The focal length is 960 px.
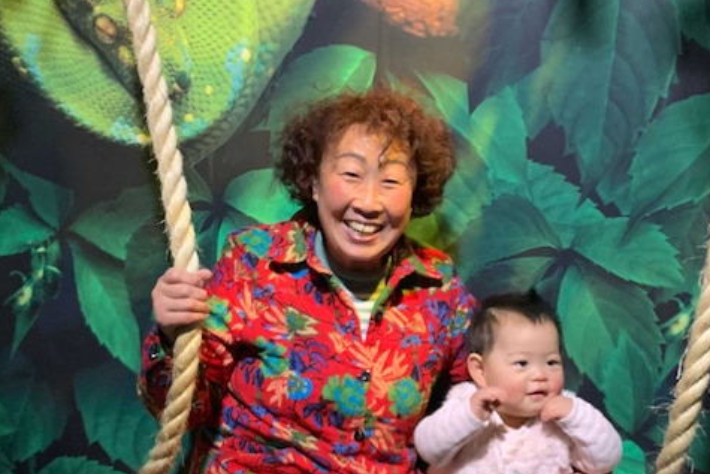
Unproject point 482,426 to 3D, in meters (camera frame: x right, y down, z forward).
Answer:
(0.20, 0.29, 1.46)

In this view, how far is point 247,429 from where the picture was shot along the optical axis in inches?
61.7

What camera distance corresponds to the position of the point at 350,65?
1.72 metres

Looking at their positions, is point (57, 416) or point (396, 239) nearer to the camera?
point (396, 239)

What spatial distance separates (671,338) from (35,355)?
3.94 ft

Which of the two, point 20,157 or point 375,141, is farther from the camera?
point 20,157

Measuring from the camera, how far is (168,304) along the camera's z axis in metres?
1.43

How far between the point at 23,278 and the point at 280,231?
571mm

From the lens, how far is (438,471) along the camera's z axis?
5.02 feet

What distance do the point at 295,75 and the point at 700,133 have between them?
28.2 inches

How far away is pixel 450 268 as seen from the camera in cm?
164

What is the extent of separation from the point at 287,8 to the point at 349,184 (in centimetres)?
39

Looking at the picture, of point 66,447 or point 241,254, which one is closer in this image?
point 241,254

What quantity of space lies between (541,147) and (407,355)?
445 millimetres

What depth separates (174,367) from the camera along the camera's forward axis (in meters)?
1.43

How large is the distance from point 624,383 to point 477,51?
25.4 inches

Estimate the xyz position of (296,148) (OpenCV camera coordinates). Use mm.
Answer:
(-96, -147, 1639)

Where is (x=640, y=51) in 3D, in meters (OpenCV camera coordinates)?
(0.49, -0.32, 1.65)

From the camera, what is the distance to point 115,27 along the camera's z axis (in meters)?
1.77

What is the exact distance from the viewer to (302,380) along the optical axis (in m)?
1.53

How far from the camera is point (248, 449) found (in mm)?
1560
